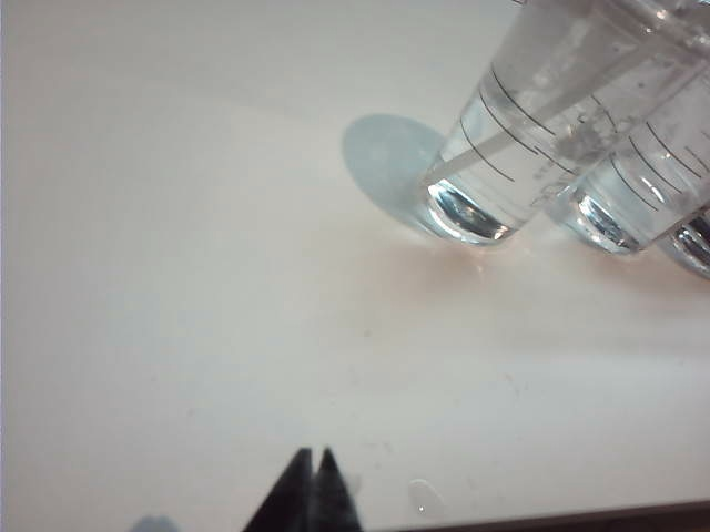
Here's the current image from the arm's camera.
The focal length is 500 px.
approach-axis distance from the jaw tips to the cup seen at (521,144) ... 179 mm
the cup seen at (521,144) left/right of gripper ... Right
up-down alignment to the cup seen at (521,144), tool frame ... Up by 13 mm
